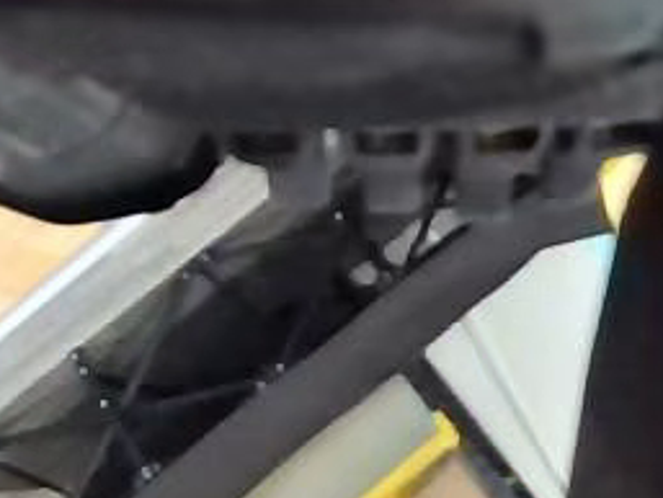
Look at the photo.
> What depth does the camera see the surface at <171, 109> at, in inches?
Looks like 2.4 inches.
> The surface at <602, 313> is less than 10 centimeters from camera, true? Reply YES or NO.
YES
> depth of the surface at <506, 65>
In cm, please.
I'd estimate 5.0 centimeters.
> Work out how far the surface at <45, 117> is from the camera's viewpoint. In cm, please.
I'd estimate 42.8 centimeters.
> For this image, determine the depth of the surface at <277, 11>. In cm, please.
4.9 centimeters from the camera.
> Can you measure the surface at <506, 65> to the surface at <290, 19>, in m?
Close to 0.014 meters.
